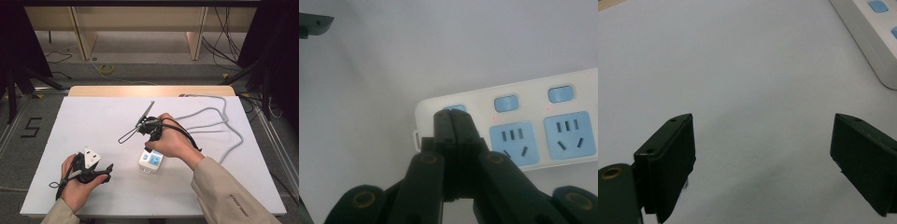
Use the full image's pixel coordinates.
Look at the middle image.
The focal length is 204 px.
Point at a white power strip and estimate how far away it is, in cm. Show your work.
Position in the image: (533, 130)
Edge pixels: (516, 83), (532, 169)
Apparent size = √((532 - 516)² + (169 - 83)²) = 87 px
Physical size ≈ 6.9 cm
Distance = focal length · physical size / apparent size = 204 · 6.9 / 87 = 16.2 cm
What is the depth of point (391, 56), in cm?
19.9
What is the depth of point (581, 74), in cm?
15.5
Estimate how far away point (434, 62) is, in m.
0.20
